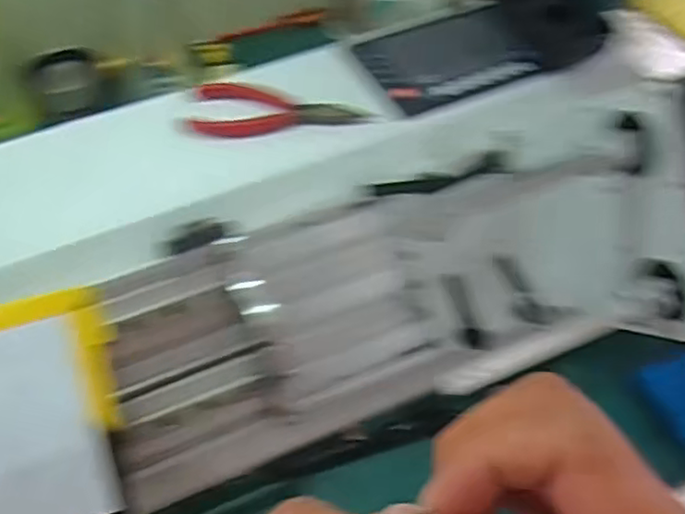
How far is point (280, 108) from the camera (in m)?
0.448
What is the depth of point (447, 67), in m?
0.486
